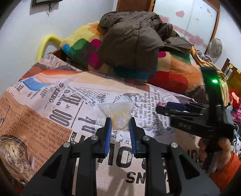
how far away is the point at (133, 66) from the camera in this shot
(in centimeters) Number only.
26.2
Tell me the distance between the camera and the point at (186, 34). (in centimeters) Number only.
120.9
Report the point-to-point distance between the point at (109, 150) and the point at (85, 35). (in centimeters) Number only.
56.4
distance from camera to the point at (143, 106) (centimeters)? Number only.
21.7
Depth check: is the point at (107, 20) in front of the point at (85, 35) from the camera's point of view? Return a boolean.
true
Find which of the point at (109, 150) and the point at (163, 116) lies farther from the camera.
point at (163, 116)
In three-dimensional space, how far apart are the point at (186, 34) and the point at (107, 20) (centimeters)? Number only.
190.5
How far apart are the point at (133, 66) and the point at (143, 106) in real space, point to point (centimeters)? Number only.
12.4
